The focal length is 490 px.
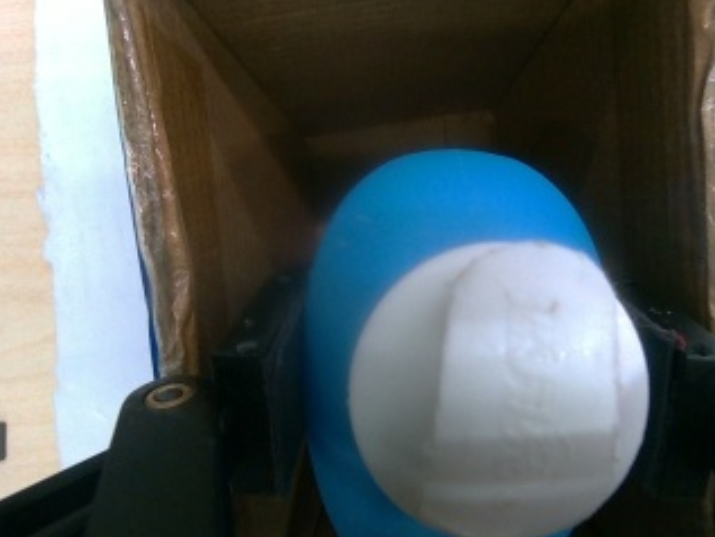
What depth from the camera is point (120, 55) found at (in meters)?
0.08

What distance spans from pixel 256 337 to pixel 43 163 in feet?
0.83

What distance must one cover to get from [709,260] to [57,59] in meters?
0.30

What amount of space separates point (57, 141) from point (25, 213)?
4.4cm

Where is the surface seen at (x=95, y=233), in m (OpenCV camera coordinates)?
(-0.136, -0.018, 0.268)

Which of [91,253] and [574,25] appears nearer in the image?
[574,25]

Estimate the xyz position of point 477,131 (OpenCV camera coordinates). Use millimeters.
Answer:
(58, -66, 231)

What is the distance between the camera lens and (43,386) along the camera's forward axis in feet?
0.93

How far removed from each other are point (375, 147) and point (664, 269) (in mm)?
178

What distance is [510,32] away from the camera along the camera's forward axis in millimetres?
132

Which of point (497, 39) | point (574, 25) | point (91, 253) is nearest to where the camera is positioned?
point (574, 25)

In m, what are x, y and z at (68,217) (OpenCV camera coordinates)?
(-0.150, -0.027, 0.269)

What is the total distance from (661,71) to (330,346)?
0.260ft

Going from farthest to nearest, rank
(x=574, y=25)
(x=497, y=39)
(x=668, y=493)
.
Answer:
(x=497, y=39), (x=574, y=25), (x=668, y=493)

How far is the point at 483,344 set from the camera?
0.187ft

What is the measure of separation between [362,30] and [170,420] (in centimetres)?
10.7

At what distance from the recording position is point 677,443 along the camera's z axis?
68mm

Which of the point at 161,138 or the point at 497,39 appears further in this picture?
the point at 497,39

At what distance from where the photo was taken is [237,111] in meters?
0.13

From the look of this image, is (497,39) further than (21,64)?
No

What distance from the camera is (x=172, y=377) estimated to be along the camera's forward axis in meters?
0.07

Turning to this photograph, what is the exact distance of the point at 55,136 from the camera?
10.57 inches

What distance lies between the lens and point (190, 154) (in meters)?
0.10
